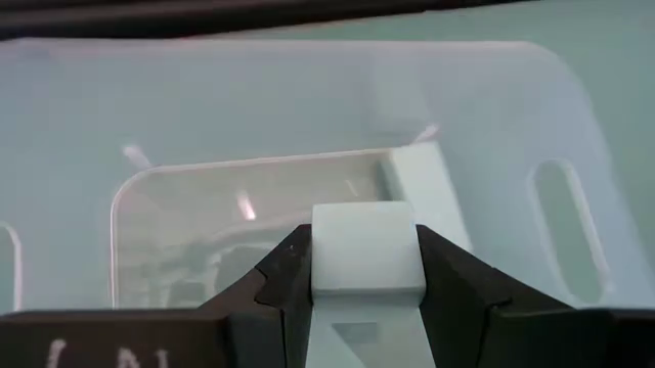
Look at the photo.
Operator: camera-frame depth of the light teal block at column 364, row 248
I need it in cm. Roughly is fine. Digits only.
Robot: 10
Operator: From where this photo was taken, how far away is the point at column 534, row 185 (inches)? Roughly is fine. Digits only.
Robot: 8
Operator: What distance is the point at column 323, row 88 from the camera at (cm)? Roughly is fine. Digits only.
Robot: 19
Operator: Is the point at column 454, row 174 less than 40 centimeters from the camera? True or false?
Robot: true
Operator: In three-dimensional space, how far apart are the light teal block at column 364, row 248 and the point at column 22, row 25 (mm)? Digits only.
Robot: 196
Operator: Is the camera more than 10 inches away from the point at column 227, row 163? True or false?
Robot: false
